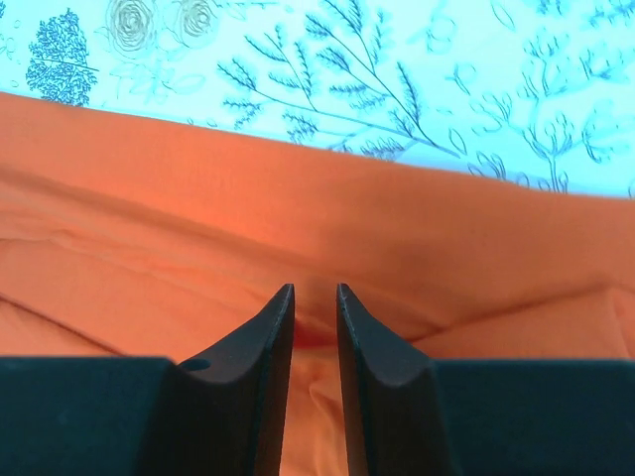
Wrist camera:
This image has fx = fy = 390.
Please estimate how far the point at x=376, y=81 lies from the point at x=591, y=271.
Options: 0.109 meters | 0.185 meters
0.109 meters
Find the distance between the point at x=300, y=241 and the camera.
Options: 0.284 meters | 0.178 meters
0.178 meters
How much distance separates the camera from the point at x=183, y=172?
Options: 0.199 meters | 0.120 meters
0.199 meters
Estimate the true distance between the point at x=32, y=274 and the point at x=252, y=106.
Options: 0.062 meters | 0.194 meters | 0.342 meters | 0.110 meters
0.194 meters
Find the distance between the point at x=435, y=124 and the point at x=300, y=241.
Options: 0.047 meters | 0.030 meters | 0.076 meters | 0.122 meters
0.076 meters
The point at x=591, y=271 vs the point at x=376, y=81: is the first one farther from the camera?
Options: No | Yes
No
